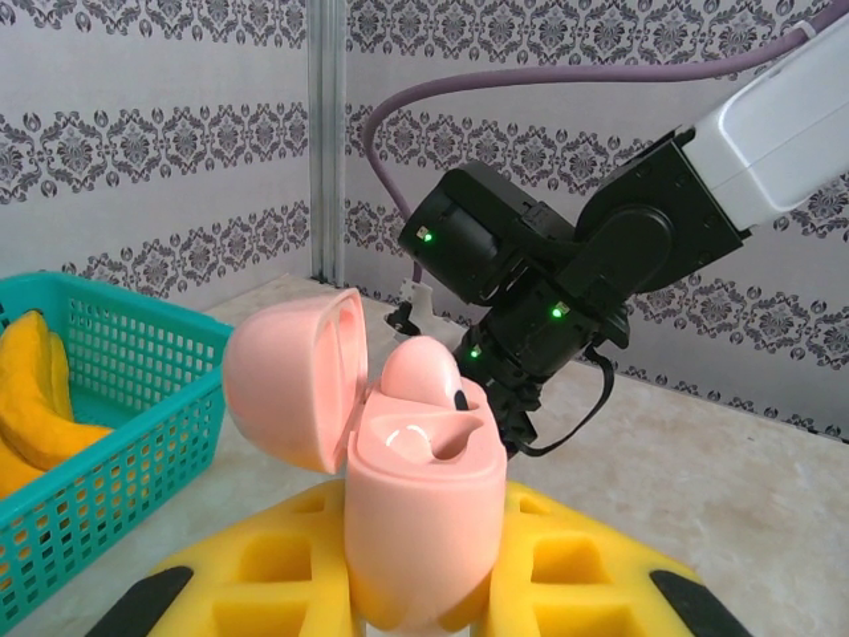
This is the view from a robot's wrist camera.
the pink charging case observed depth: 5.8 centimetres
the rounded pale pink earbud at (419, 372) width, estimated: 1.2 centimetres
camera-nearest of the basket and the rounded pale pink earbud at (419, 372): the rounded pale pink earbud
